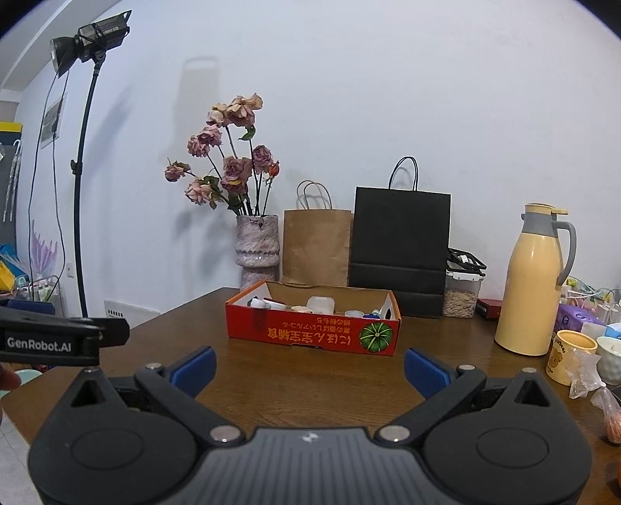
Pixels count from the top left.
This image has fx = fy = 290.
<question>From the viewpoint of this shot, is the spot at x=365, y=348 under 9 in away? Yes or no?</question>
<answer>no</answer>
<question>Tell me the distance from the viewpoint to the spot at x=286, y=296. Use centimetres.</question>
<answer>76.7 cm</answer>
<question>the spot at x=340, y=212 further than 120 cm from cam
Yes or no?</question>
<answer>no</answer>
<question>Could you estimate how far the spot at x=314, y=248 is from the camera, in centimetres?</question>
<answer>82.9 cm</answer>
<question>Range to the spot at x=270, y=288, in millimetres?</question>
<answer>770 mm</answer>
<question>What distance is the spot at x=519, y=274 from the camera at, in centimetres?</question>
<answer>49.0 cm</answer>
